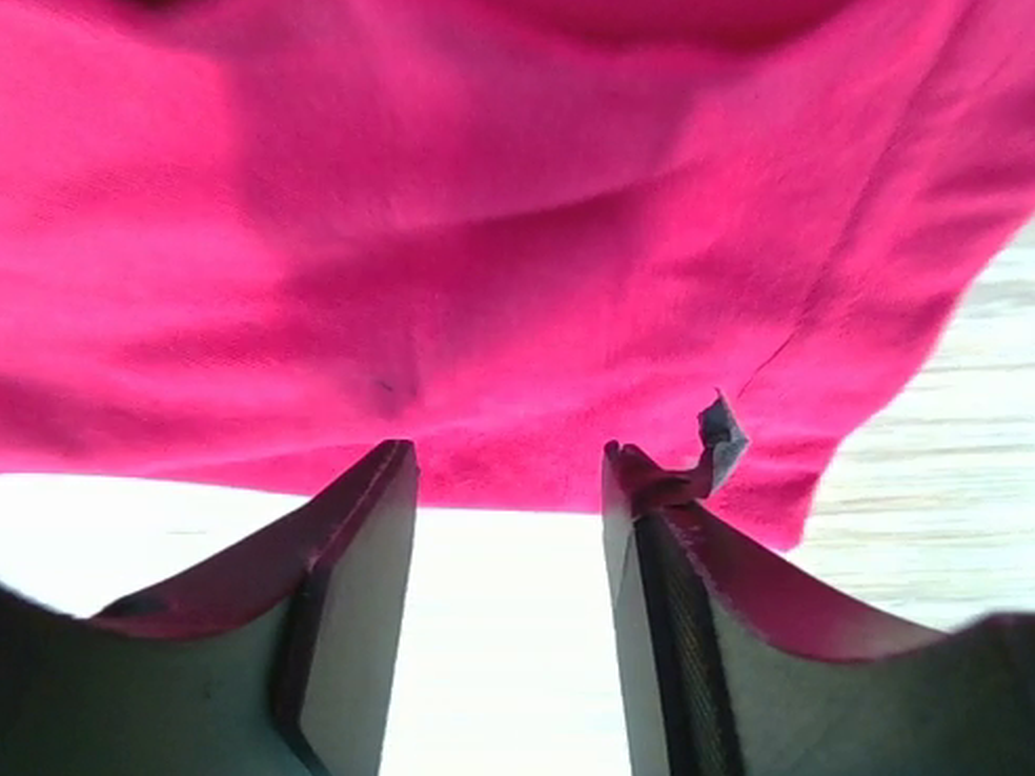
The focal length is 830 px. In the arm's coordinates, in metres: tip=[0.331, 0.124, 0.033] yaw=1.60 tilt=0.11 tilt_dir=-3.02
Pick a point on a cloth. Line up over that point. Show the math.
Cloth: pixel (261, 165)
Where the gripper would land: (507, 398)
Gap right in the picture ≈ -0.038 m
Gap up in the picture ≈ 0.049 m
Picture right, in the arm's axes = (cos(yaw), sin(yaw)) = (cos(1.60), sin(1.60)) = (-0.029, 1.000)
Picture up, in the arm's axes = (-sin(yaw), cos(yaw)) = (-1.000, -0.029)
Move = gap right * picture right + gap up * picture up = -0.038 * (-0.029, 1.000) + 0.049 * (-1.000, -0.029) = (-0.048, -0.039) m
Goal = tip + move = (0.331, 0.124) + (-0.048, -0.039) = (0.283, 0.085) m
Distance to move = sqrt((-0.048)^2 + (-0.039)^2) = 0.062 m
Lined up before moving (within 0.02 m)? 0.062 >= 0.02, so no
